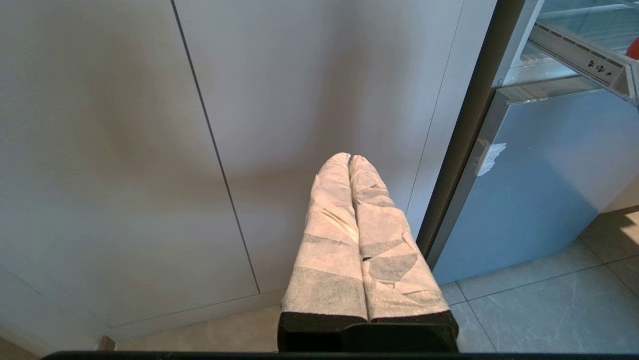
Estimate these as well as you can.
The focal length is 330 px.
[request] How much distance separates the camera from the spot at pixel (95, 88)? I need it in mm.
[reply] 498 mm.
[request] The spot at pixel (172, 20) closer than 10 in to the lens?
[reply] No.
